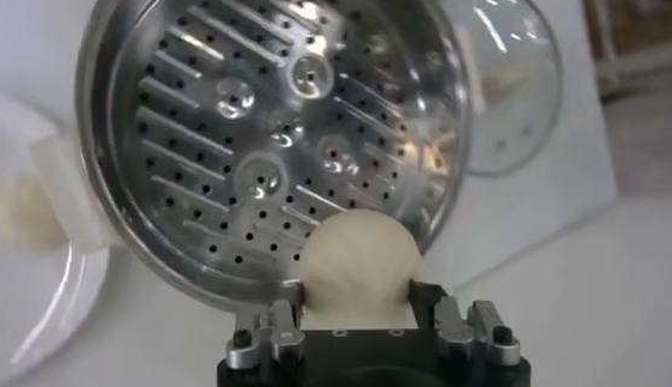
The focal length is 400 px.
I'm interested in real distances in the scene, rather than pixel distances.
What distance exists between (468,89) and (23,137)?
440 mm

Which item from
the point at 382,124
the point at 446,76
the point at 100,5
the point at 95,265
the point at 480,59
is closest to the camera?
the point at 100,5

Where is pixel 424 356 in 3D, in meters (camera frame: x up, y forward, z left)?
(-0.062, 0.148, -0.034)

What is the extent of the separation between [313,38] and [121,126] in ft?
0.590

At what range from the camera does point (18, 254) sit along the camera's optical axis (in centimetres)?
41.7

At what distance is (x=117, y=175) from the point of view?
309 millimetres

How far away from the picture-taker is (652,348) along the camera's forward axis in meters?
0.394

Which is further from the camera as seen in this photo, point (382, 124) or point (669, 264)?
point (669, 264)

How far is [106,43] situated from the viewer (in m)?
0.261

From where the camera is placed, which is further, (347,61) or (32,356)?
(32,356)

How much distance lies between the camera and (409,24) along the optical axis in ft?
1.157

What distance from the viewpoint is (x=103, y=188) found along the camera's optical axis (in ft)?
0.846

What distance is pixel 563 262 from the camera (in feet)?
1.925

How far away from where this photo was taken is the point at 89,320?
0.445 m

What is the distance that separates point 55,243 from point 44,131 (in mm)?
120

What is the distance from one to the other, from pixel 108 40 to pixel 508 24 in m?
0.559

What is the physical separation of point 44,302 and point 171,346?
0.144 meters

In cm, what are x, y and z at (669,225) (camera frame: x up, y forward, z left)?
(-5.0, 59.3, -51.3)

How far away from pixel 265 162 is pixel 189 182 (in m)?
0.066

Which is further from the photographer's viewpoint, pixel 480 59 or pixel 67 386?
pixel 480 59

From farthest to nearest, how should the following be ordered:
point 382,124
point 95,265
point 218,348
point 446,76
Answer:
point 218,348, point 95,265, point 382,124, point 446,76

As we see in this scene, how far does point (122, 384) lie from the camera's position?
460mm

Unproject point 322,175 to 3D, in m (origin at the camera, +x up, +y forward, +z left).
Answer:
(0.016, 0.370, 0.012)
